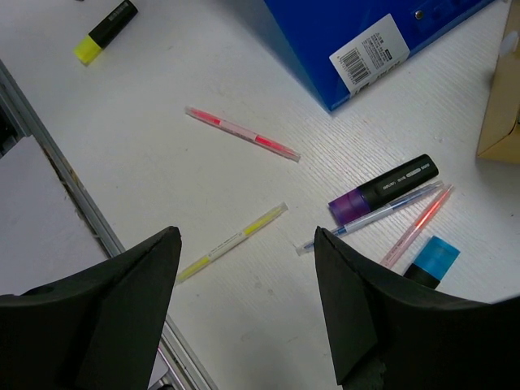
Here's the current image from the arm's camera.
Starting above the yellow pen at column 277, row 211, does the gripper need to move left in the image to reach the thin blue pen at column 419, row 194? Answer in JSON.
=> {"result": "no"}
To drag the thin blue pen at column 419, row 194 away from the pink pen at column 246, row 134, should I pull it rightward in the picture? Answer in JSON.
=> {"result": "yes"}
